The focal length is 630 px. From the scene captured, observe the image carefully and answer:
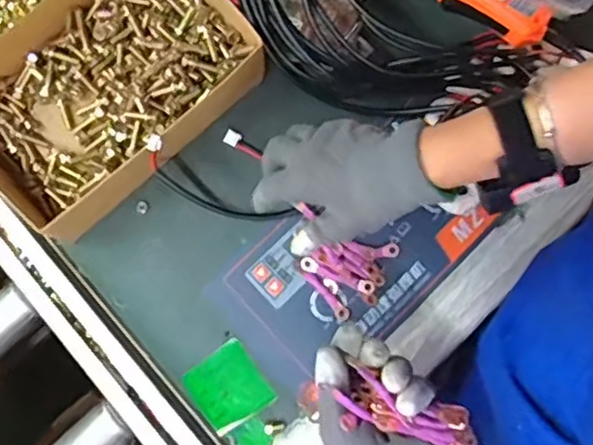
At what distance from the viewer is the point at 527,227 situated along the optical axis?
0.59m

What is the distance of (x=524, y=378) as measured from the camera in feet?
1.49

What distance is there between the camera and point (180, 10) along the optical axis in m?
0.59

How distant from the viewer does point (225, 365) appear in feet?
1.90

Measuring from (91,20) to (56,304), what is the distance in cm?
27.7

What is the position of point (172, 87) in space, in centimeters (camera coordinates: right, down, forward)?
(-11.6, -12.6, 57.1)

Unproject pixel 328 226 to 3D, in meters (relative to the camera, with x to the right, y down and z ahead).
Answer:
(0.024, 0.002, 0.481)

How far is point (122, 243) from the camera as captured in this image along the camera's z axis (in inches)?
23.30

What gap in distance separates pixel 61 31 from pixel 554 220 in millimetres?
501

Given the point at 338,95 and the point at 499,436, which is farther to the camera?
the point at 338,95

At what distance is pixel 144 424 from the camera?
0.59 meters

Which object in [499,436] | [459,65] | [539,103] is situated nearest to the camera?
[539,103]

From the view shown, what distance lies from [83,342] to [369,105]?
0.35m

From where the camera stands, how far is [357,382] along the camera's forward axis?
0.48 metres

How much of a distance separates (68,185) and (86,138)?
0.05 m

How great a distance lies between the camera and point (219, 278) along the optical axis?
1.919 ft

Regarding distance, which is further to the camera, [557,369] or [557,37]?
[557,37]

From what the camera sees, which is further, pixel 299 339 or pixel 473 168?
pixel 299 339

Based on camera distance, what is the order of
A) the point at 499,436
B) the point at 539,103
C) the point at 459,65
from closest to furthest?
the point at 539,103 → the point at 499,436 → the point at 459,65

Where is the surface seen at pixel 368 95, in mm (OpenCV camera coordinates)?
(68, -121, 589)

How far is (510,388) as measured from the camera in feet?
1.51

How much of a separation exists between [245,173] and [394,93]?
159mm

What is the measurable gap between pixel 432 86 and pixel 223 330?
294 mm
